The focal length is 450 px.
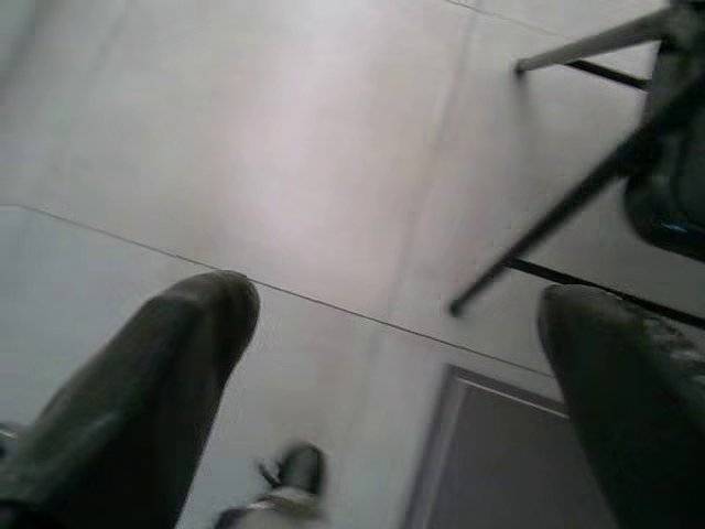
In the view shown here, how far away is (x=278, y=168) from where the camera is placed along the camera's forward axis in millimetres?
724

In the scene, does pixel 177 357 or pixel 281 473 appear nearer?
pixel 177 357

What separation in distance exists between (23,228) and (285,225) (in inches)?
15.89

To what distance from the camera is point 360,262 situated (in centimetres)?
70.1

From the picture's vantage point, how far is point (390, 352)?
2.230 feet

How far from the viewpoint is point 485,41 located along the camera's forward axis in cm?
79.4

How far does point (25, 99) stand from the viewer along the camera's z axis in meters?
0.778

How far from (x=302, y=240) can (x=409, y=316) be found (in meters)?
0.204

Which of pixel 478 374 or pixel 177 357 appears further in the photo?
pixel 478 374

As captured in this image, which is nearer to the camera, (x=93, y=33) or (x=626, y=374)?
(x=626, y=374)

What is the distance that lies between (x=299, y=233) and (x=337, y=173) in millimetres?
117

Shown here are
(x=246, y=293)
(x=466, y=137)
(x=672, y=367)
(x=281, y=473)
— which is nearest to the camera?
(x=672, y=367)

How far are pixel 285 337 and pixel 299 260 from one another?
11.9cm

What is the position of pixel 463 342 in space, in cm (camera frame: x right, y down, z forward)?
(16.9, 12.8, 68.7)

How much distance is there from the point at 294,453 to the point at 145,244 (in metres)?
0.384

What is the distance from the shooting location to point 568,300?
0.093 metres

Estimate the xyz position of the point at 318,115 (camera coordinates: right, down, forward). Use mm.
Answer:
(-58, -241, 750)

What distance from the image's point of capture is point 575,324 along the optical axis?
0.088 metres

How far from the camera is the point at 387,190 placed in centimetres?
72.6

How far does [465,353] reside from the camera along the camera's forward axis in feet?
2.241

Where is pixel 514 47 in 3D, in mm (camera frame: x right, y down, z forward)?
(288, -376, 794)

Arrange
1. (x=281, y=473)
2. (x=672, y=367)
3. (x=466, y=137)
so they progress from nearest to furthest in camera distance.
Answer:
(x=672, y=367) < (x=281, y=473) < (x=466, y=137)

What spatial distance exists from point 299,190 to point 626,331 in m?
0.668
